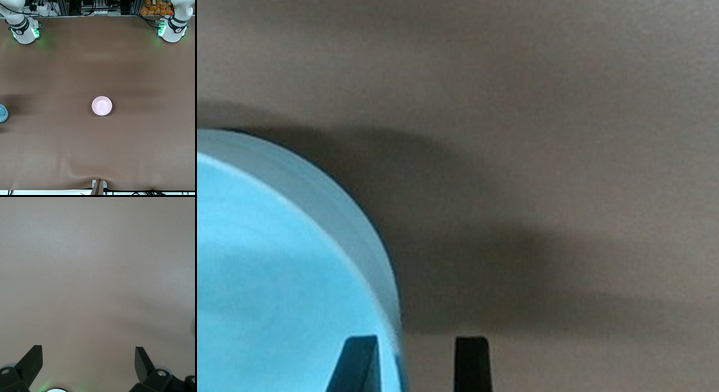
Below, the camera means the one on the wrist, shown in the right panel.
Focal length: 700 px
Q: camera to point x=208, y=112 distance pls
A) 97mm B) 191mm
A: B) 191mm
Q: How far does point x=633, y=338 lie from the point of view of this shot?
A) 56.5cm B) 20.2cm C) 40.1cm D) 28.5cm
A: B) 20.2cm
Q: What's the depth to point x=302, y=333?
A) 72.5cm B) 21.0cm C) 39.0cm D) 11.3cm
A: B) 21.0cm
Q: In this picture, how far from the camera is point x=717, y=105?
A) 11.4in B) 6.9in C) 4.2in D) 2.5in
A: B) 6.9in
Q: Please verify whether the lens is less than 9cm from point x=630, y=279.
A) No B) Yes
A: A) No
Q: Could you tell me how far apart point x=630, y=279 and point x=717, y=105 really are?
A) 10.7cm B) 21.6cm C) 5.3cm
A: C) 5.3cm
